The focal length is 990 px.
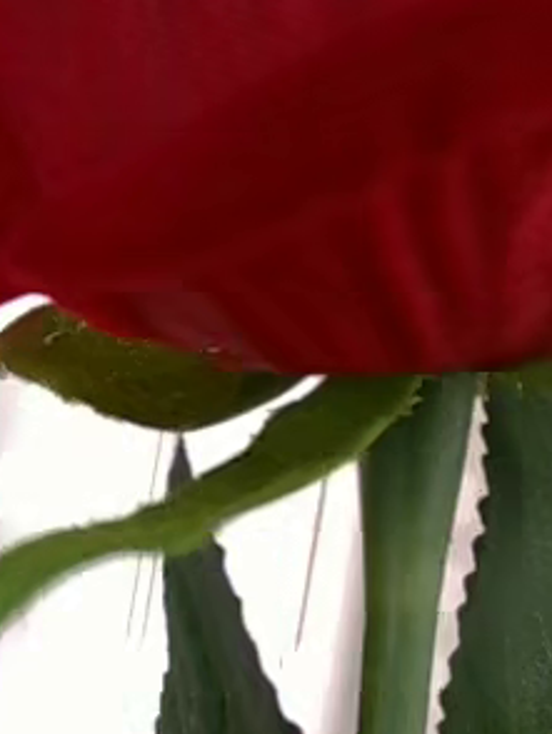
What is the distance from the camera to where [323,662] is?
27.1 cm

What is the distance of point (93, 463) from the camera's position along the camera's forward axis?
0.24 m

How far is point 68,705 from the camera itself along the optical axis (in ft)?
0.77

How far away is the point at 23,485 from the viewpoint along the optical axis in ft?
0.77

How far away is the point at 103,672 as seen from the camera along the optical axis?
9.48 inches

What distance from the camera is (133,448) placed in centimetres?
25.0

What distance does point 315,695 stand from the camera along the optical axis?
0.27m
